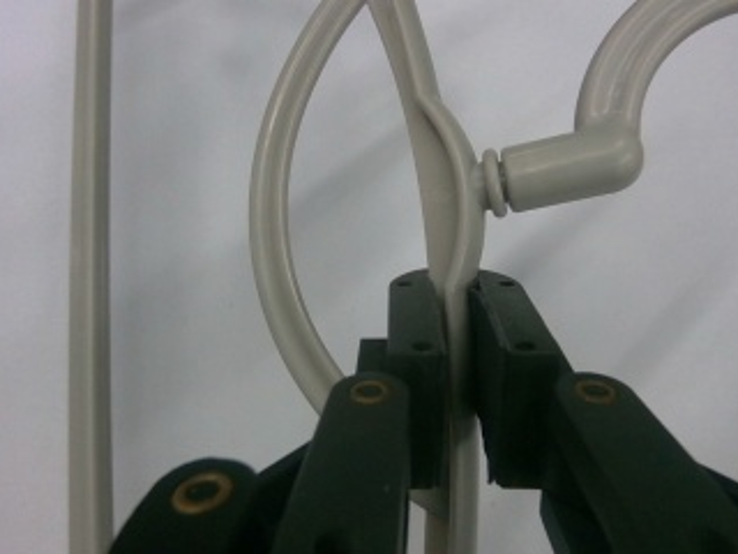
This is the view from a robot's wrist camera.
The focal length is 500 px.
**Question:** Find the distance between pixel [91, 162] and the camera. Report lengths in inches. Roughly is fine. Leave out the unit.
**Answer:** 7

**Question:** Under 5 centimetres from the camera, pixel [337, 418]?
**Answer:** no

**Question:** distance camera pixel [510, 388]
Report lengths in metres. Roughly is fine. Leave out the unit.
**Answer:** 0.07

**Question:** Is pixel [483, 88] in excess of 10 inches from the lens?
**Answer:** no

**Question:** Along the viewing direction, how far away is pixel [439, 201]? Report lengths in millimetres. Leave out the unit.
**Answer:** 97

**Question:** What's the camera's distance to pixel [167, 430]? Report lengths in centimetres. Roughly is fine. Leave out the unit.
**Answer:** 16

